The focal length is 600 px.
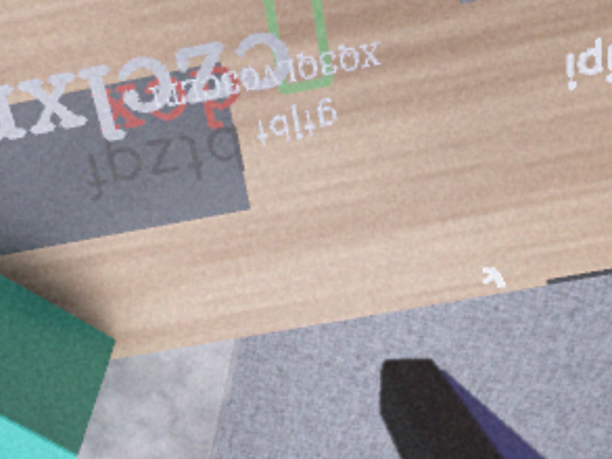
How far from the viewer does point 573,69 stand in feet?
0.50

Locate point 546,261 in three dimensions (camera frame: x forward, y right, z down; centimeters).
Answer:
(17.2, 6.4, 0.8)

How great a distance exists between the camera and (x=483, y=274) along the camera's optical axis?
17.2 centimetres

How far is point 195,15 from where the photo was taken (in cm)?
13.6

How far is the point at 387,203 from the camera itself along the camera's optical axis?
16.1cm

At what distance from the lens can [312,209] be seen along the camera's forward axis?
0.16m

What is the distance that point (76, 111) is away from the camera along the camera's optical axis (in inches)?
5.57

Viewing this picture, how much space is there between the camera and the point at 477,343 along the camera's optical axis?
3.884 ft

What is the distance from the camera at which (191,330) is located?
169 millimetres

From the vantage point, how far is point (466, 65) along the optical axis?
0.490 feet
